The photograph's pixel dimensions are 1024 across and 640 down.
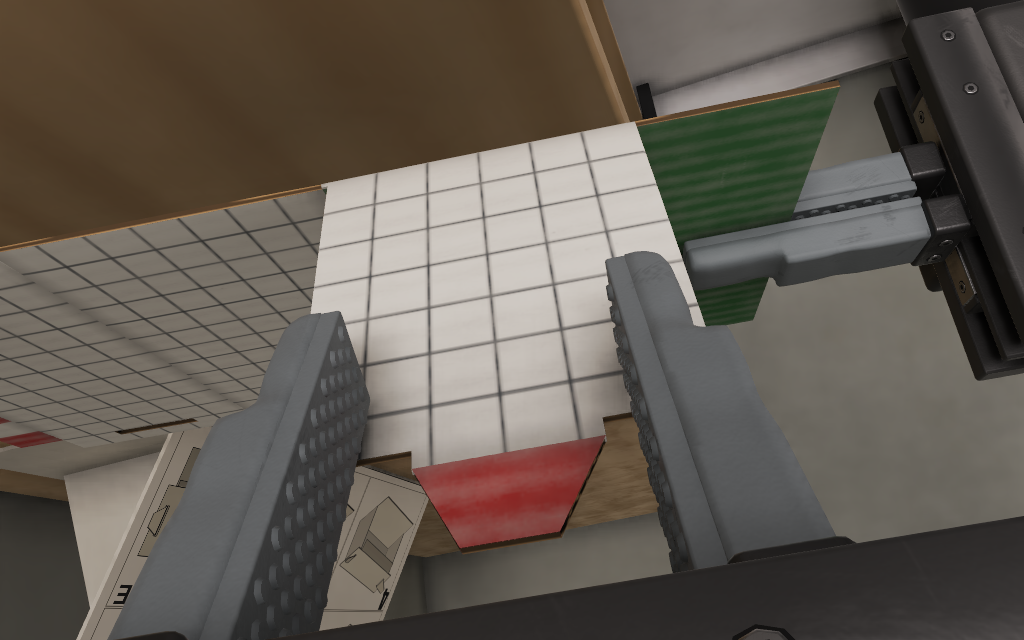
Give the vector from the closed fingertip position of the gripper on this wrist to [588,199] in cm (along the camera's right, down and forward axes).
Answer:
(2.2, -2.9, 3.7)

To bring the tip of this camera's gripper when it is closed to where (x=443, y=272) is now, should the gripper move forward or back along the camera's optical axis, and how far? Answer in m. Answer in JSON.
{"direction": "forward", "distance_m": 0.028}

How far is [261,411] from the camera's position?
4.80 inches

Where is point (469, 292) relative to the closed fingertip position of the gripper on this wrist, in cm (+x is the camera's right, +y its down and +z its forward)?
(-0.4, -0.8, 2.3)

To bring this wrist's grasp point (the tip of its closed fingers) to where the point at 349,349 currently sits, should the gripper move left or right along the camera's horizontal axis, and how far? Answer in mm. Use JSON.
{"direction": "left", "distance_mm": 23}

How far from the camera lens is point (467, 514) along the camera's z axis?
0.14m

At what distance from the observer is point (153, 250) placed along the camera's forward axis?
0.23m

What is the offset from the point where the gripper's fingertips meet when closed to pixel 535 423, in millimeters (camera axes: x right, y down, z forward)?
(9, 16, -4)

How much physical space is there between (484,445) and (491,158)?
0.284 ft

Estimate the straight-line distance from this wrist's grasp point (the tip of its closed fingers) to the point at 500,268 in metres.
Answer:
0.03

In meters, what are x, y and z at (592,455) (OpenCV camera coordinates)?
(0.013, 0.023, 0.142)

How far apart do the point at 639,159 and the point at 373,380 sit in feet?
0.27

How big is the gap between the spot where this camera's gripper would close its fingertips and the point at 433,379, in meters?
0.01

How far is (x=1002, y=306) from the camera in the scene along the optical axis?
25.9 centimetres

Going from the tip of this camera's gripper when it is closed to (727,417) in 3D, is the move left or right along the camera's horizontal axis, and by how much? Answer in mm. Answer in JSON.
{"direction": "right", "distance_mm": 31}

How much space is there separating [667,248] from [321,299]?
7.4 cm

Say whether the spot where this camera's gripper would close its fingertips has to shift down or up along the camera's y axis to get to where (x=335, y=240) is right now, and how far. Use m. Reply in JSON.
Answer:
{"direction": "up", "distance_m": 0.020}

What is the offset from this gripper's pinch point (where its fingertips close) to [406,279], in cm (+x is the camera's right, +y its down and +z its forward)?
(-1.7, -1.1, 2.9)

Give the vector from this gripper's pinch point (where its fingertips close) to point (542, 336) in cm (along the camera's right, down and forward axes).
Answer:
(1.1, 0.1, 1.0)

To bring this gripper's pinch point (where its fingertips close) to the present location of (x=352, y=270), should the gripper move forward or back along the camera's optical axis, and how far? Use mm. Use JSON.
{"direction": "forward", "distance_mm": 35}
